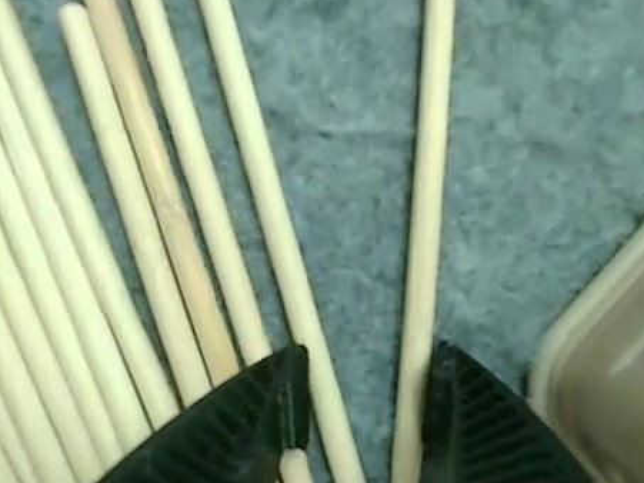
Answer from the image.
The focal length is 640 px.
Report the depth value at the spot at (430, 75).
11.5 centimetres
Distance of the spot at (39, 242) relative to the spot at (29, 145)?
1.8 centimetres
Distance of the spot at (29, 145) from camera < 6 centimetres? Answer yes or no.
No
